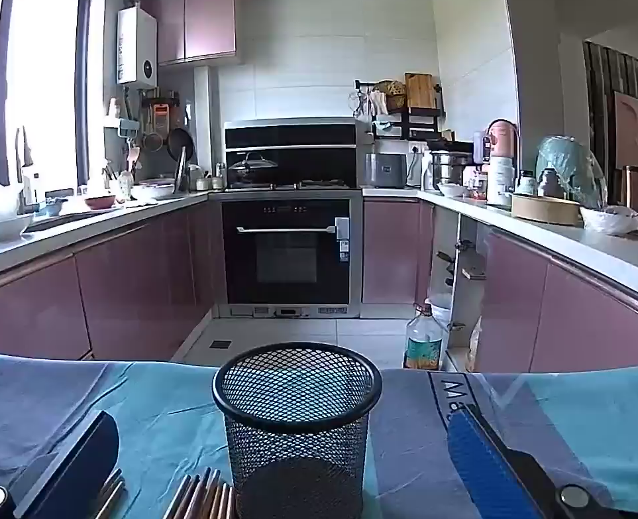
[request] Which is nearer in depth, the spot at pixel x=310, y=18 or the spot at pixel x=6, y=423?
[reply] the spot at pixel x=6, y=423
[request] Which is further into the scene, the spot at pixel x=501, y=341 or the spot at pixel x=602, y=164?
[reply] the spot at pixel x=602, y=164
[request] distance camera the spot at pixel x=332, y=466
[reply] approximately 0.6 feet
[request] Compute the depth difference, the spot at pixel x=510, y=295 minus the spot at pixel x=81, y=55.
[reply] approximately -2.9 feet
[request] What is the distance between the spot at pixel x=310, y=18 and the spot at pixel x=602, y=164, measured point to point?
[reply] approximately 9.0 feet
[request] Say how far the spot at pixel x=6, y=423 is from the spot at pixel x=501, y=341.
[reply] approximately 4.2 feet
